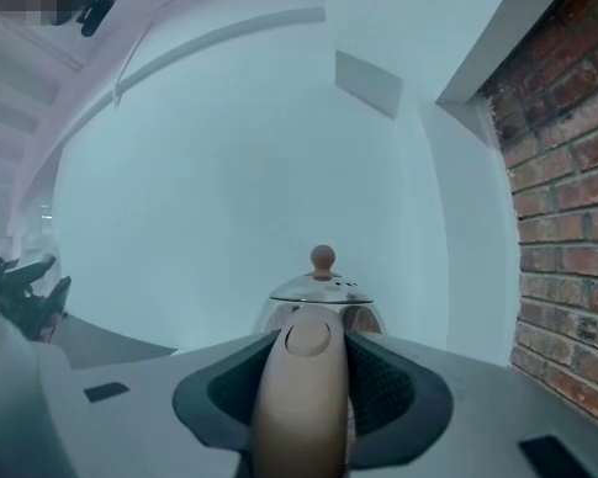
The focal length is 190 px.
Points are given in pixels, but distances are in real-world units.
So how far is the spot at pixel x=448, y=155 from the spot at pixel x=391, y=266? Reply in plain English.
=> roughly 313 mm
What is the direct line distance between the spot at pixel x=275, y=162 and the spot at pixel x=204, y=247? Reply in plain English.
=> Best guess: 351 mm.
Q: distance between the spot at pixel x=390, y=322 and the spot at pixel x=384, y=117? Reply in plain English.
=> Looks like 623 mm.
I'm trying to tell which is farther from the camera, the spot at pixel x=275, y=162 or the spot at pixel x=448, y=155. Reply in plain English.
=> It's the spot at pixel x=275, y=162.
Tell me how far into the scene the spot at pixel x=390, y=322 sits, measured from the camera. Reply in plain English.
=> The spot at pixel x=390, y=322 sits about 465 mm away.
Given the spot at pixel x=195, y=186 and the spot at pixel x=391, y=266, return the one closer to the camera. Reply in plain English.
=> The closer one is the spot at pixel x=391, y=266.
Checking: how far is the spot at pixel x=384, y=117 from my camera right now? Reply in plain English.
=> About 482 mm.
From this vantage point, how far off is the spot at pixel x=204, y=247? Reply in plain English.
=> I'd estimate 565 mm.
